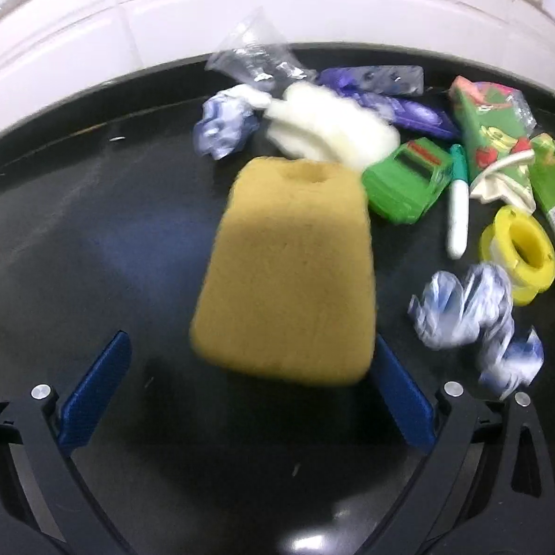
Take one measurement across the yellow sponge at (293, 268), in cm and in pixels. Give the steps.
Real size: about 6.4 cm
Edges: (212, 255), (373, 282)
Size in pixels = sqrt((373 - 212)^2 + (282 - 255)^2) = 163 px
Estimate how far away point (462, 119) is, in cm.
16.2
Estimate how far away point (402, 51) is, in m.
0.206
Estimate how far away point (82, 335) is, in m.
0.132
